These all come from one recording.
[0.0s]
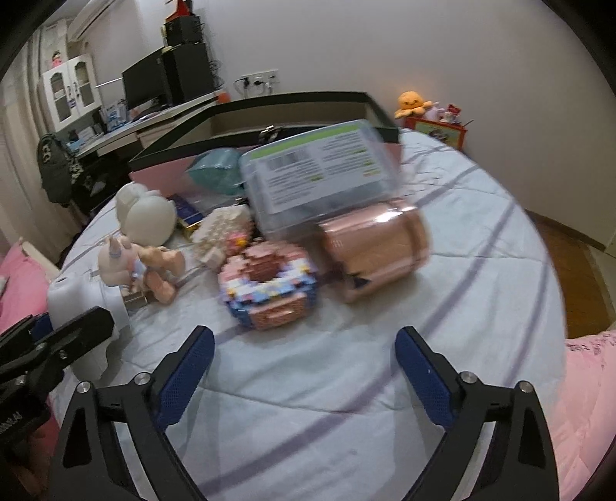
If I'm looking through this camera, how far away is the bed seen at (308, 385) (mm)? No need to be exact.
about 100mm
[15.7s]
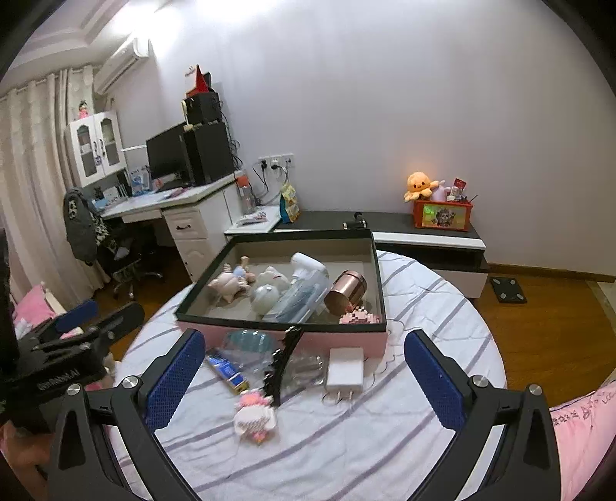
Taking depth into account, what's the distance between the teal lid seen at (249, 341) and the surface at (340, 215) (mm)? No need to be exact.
about 1259mm
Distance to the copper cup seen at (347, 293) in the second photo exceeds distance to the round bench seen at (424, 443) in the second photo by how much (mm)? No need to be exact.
about 153mm
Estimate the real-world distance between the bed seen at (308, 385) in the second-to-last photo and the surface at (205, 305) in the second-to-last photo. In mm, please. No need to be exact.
about 77mm
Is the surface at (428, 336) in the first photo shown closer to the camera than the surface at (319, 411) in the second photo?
yep
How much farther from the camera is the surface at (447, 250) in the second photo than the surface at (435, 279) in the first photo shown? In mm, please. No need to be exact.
918mm
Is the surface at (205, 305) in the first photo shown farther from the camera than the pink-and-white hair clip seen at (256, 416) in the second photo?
nope
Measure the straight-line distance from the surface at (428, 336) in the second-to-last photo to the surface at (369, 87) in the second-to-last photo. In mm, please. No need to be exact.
about 1404mm
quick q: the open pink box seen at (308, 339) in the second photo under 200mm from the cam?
nope
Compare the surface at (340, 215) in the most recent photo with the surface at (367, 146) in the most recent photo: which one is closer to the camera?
the surface at (367, 146) in the most recent photo
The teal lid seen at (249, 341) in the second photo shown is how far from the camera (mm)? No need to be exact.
about 257mm
